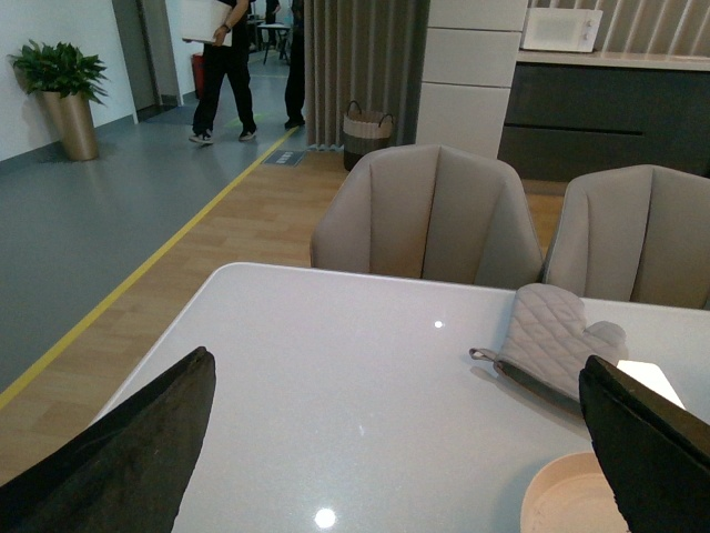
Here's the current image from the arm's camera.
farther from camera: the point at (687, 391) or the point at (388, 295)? I'd go with the point at (388, 295).
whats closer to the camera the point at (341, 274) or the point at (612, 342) Looks like the point at (612, 342).
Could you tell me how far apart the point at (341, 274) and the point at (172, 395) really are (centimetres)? roughly 74.0 cm
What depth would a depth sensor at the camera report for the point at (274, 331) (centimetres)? 67.3 cm.
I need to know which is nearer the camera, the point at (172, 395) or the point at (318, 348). The point at (172, 395), by the look of it.
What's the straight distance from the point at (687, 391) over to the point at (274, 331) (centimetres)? The distance is about 57.7 cm.
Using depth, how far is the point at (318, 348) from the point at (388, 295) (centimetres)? The distance is about 17.7 cm.
